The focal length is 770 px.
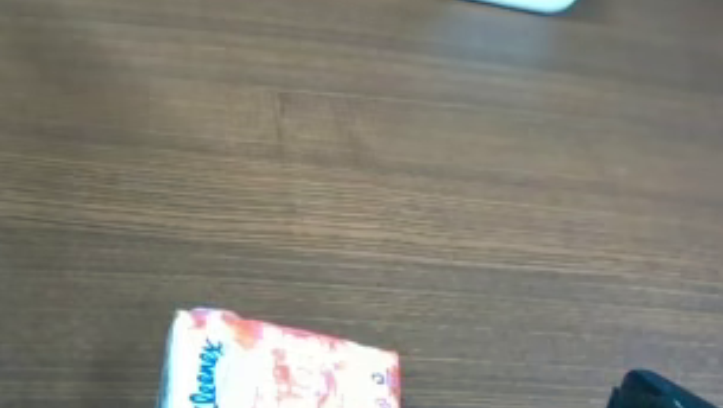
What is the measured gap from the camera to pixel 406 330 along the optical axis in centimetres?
30.6

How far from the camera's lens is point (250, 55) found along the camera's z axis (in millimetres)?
395

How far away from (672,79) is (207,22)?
0.956 ft

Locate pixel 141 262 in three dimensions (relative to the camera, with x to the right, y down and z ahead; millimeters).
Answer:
(-84, 22, 285)

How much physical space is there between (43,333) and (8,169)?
78mm

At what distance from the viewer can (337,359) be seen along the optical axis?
25.0 cm

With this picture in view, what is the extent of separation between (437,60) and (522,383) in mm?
203

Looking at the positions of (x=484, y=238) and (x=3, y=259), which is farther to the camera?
(x=484, y=238)

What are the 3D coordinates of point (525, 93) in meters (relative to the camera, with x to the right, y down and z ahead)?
(0.089, -0.062, 0.448)

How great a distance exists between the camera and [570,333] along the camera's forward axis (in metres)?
0.332

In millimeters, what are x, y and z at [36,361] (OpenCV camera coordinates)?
(-107, 52, 243)

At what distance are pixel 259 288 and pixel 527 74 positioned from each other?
0.240 meters

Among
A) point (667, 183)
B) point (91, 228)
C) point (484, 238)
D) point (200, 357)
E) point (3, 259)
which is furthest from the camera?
point (667, 183)

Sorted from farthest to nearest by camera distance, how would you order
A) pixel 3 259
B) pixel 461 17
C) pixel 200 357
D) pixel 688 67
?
1. pixel 688 67
2. pixel 461 17
3. pixel 3 259
4. pixel 200 357

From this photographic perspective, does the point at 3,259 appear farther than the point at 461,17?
No

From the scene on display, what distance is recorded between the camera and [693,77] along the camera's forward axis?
519mm

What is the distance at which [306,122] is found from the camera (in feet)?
1.222

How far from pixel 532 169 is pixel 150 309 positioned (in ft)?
0.692

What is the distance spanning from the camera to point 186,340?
23.5 cm

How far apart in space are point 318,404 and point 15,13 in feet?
0.831

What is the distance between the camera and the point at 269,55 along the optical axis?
400mm

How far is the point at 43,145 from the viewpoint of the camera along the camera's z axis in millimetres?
307

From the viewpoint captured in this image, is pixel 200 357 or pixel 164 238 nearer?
pixel 200 357
